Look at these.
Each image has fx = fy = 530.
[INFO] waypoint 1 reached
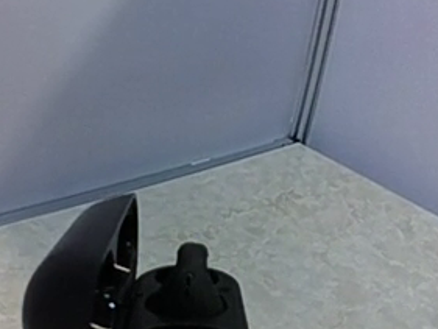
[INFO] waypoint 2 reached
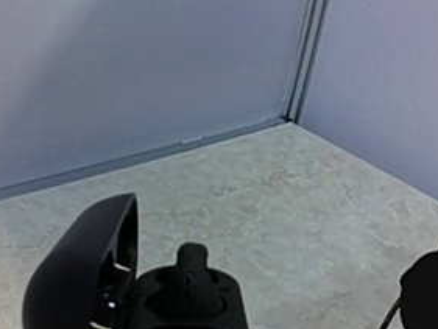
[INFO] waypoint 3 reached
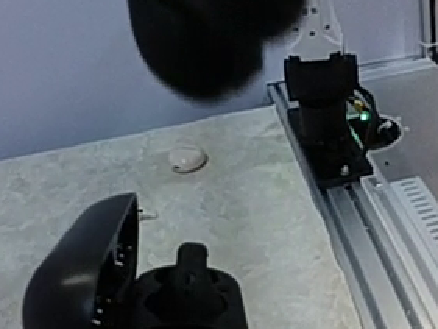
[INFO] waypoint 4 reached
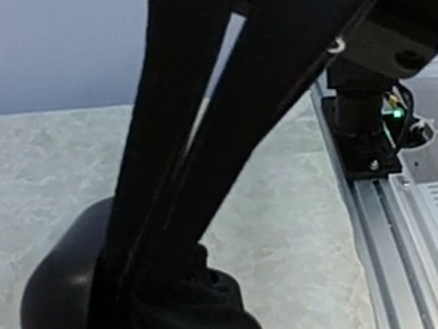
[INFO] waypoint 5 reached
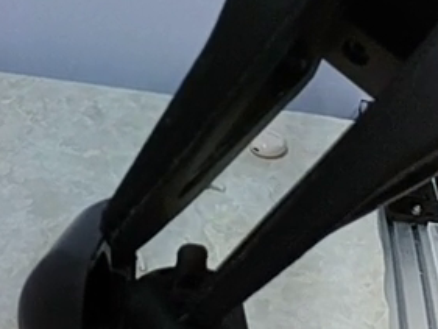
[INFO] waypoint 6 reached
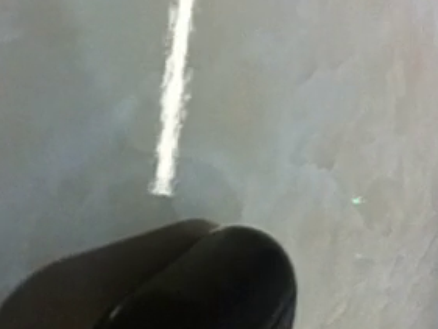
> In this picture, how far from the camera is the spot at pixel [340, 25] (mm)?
144
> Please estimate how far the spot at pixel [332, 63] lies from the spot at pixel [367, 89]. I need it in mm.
23
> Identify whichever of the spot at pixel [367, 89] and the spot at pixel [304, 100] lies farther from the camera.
spot at pixel [367, 89]
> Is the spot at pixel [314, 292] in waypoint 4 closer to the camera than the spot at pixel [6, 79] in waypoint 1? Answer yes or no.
Yes.
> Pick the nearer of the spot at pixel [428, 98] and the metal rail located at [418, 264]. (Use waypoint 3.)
metal rail located at [418, 264]
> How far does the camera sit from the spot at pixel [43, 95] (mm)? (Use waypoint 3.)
850
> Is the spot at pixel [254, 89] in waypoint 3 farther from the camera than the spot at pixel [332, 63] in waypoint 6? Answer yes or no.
Yes.
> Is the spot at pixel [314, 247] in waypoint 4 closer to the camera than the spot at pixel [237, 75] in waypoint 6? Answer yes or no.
No.
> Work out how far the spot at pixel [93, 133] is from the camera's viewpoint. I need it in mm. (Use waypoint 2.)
748
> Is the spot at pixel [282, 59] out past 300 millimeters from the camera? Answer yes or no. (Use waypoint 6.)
No.
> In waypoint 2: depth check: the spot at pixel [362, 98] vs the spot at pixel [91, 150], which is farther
spot at pixel [362, 98]
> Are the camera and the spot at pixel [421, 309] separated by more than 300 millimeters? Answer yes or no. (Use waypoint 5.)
Yes.
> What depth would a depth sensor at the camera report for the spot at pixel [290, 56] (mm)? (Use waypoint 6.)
130
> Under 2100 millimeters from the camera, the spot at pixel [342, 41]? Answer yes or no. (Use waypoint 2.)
Yes.
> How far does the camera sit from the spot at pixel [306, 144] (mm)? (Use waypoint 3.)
675
